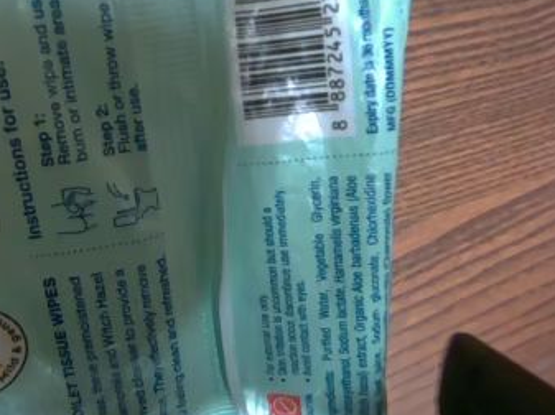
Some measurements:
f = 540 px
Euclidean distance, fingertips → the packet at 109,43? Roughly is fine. About 6 centimeters
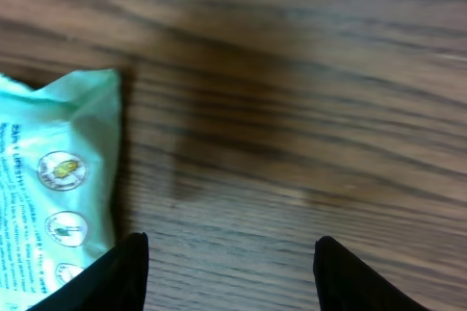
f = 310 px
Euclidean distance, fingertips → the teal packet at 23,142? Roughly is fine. About 7 centimeters
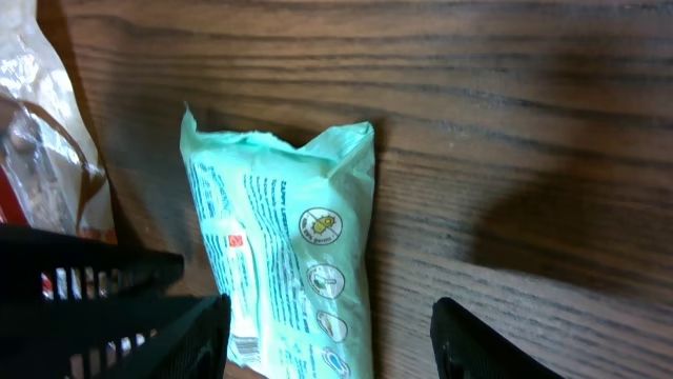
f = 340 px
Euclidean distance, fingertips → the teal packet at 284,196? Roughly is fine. About 4 centimeters
